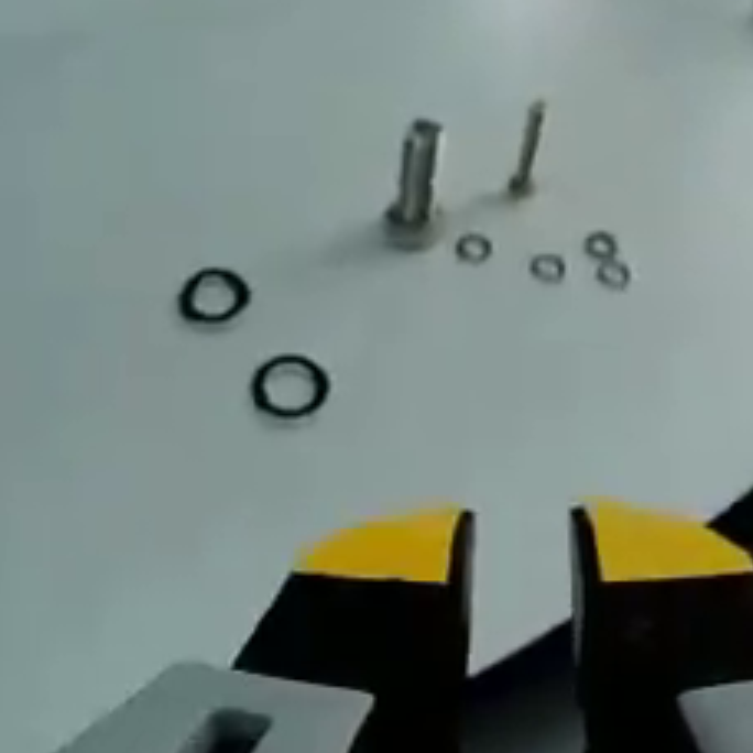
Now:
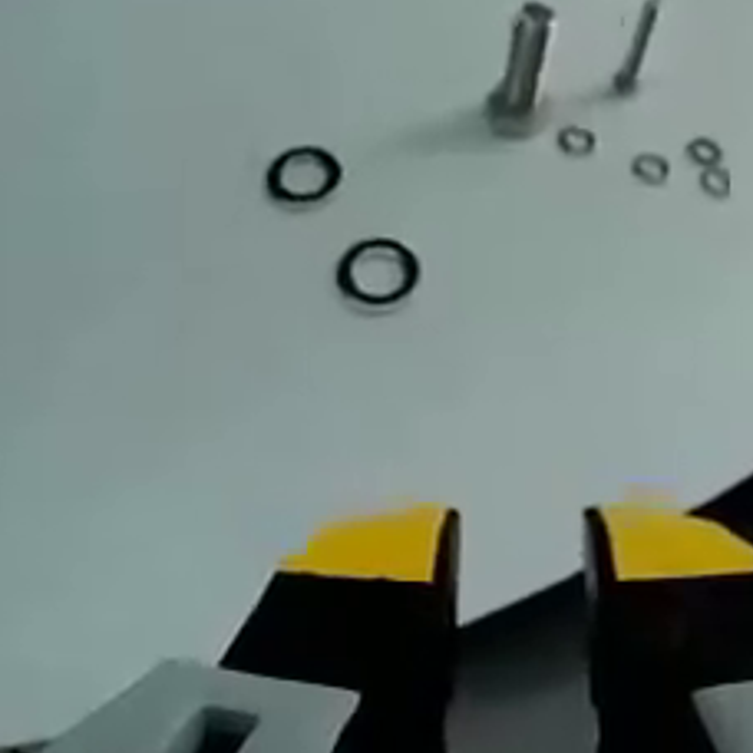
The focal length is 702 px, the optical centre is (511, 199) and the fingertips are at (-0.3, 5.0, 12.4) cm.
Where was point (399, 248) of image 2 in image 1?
[308, 363]
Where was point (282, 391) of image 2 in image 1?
[205, 505]
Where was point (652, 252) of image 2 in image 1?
[551, 347]
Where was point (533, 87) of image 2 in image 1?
[427, 200]
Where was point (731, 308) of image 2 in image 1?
[635, 395]
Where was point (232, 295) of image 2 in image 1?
[152, 415]
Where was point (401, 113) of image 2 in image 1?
[303, 231]
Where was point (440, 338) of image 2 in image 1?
[353, 445]
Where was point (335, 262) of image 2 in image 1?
[248, 379]
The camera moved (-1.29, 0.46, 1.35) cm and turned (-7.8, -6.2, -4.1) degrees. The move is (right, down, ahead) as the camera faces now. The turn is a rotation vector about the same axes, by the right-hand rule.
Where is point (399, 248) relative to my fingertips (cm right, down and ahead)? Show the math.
Same point in image 1: (308, 363)
Lens distortion: too large to triangulate
Depth by eye ≈ 30.1 cm
Right of the camera = (x − centre x) × depth / focal length = (399 − 511) × 30.1 / 702 = -4.8 cm
Down from the camera = (y − centre y) × depth / focal length = (248 − 199) × 30.1 / 702 = 2.1 cm
Offset = (right, down, depth) − fingertips = (-4.8, 2.1, 30.1) − (-0.3, 5.0, 12.4) = (-4.5, -2.9, 17.7) cm
Between the fingers? no
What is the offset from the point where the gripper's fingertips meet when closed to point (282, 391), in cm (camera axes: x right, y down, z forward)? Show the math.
Same point in image 1: (205, 505)
Lens distortion: too large to triangulate
Depth by eye ≈ 25.3 cm
Right of the camera ≈ -8.8 cm
Down from the camera ≈ 7.4 cm
Offset = (right, down, depth) − fingertips = (-8.8, 7.4, 25.3) − (-0.3, 5.0, 12.4) = (-8.5, 2.4, 12.9) cm
Between the fingers? no
